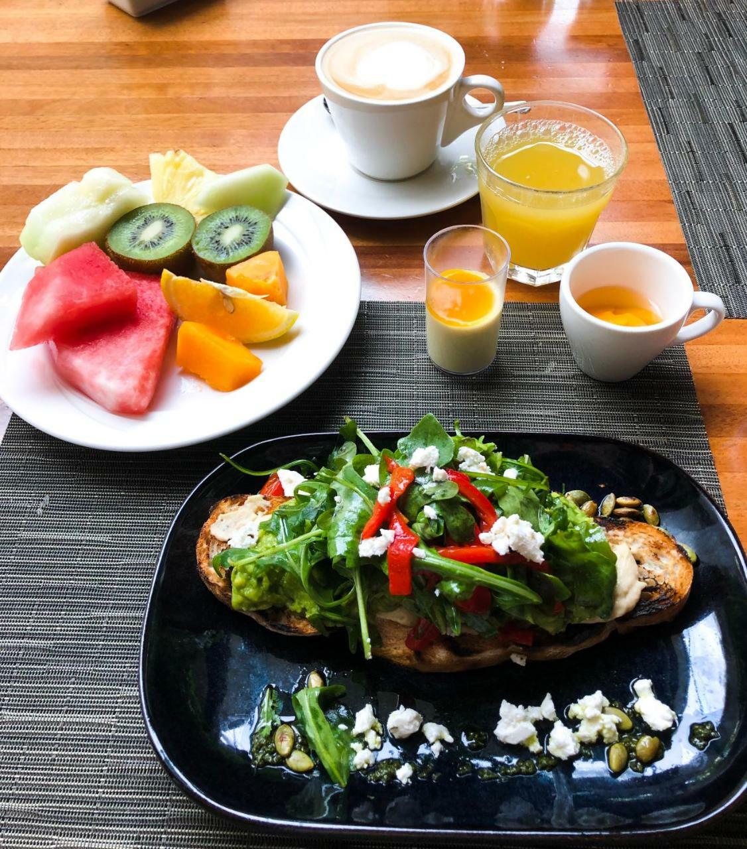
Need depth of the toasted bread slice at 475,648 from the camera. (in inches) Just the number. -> 17.1
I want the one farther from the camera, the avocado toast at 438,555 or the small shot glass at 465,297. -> small shot glass
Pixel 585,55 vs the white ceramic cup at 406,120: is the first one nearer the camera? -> No.
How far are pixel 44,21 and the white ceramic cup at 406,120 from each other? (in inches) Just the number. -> 13.9
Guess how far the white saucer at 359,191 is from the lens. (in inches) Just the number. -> 24.0
